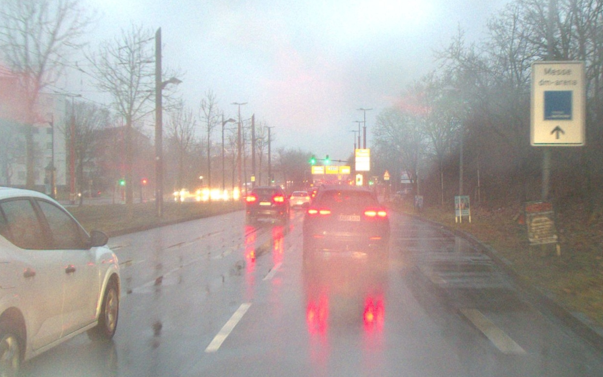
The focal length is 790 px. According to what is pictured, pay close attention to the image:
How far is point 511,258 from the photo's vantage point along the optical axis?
16.7 metres

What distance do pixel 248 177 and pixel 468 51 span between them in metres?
61.6

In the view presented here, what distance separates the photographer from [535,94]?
16386 millimetres

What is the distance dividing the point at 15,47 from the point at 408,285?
12.0 m

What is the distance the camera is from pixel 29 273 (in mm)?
5787

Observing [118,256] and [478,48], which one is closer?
[118,256]

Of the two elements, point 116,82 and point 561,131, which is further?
point 116,82

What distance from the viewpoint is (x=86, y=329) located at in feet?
23.7

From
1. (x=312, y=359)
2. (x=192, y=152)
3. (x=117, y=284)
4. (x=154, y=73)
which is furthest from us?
(x=192, y=152)

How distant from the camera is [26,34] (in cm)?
2124

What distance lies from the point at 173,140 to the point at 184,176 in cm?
187

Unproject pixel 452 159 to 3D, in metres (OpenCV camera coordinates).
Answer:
(3.28, -0.60, 16.86)

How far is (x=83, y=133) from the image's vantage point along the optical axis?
63.1m

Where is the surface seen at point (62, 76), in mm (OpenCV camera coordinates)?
(-6824, -3056, 23057)

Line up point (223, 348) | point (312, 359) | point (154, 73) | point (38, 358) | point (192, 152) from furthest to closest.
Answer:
point (192, 152), point (154, 73), point (312, 359), point (223, 348), point (38, 358)

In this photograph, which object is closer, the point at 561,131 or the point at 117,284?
the point at 117,284

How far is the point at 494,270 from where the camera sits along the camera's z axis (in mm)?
16476

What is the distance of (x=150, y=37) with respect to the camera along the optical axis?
3116 cm

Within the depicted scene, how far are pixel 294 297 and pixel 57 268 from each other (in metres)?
9.71

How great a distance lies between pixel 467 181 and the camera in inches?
657

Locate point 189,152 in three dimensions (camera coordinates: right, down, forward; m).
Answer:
(-6.00, -1.84, 42.69)

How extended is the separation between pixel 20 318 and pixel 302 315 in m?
10.6

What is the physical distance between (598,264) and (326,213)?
5.34 meters
